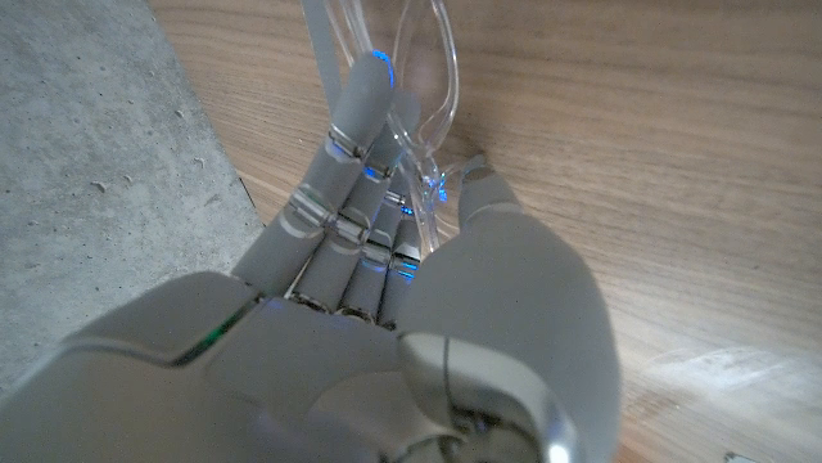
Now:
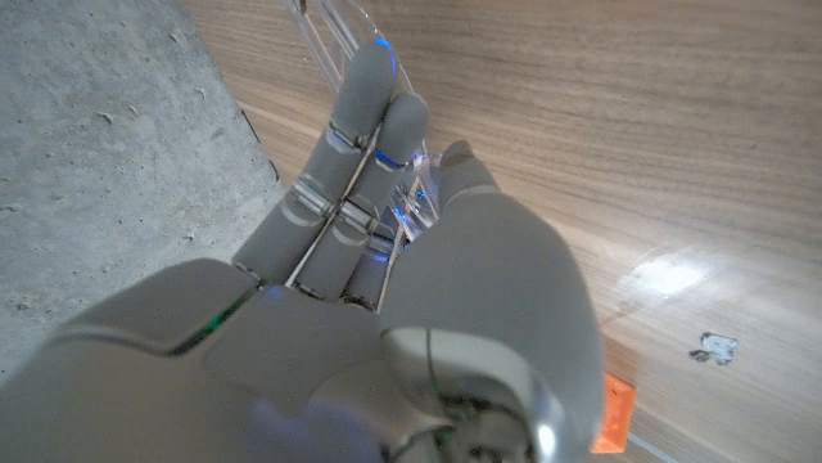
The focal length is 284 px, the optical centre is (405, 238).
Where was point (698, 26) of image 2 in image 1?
[682, 150]
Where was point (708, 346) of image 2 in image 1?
out of view
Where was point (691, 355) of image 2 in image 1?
out of view
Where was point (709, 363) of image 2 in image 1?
out of view
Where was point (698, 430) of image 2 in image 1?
out of view
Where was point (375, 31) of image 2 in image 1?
hidden
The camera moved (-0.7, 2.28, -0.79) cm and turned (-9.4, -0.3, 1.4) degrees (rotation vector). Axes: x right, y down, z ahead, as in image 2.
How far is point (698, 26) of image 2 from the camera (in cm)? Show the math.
Match in image 1: (682, 150)
Lens distortion: small, but non-square pixels can throw off triangulation
Depth by eye ≈ 10.0 cm
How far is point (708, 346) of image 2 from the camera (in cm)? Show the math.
Match in image 1: out of view, so can't triangulate
Depth by eye ≈ 18.6 cm
